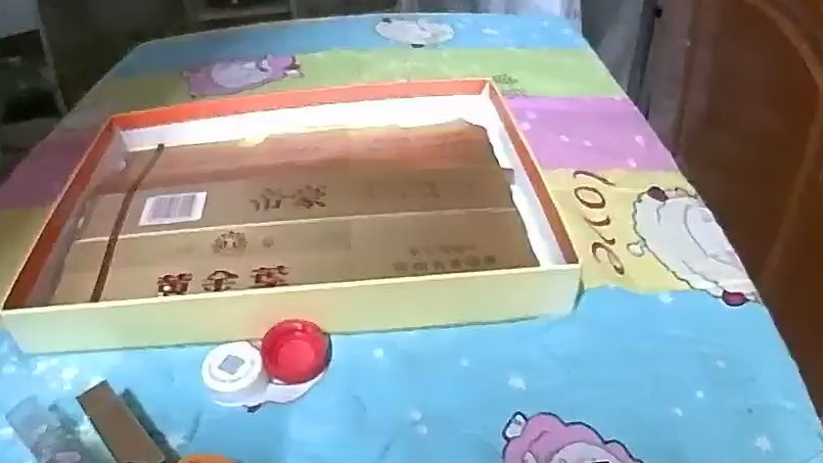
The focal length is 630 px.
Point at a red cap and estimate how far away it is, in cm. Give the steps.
Pixel: (294, 352)
Opposite edges: (260, 355), (331, 348)
Span in the image = √((331 − 260)² + (355 − 348)²) = 71 px
Real span ≈ 3.3 cm
Distance = focal length × real span / span in the image = 630 × 3.3 / 71 = 29.3 cm
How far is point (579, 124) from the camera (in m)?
0.47
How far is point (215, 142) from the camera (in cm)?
46.8
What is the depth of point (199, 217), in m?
0.38
